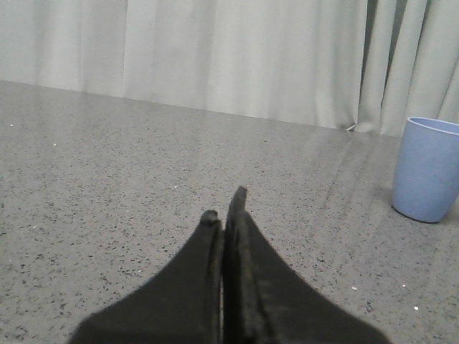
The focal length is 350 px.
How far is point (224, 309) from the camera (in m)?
0.09
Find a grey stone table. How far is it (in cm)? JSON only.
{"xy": [144, 201], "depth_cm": 34.7}
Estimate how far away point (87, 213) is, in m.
0.31
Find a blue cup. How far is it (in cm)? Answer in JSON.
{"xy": [428, 170], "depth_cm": 37.1}
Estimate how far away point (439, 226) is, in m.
0.39
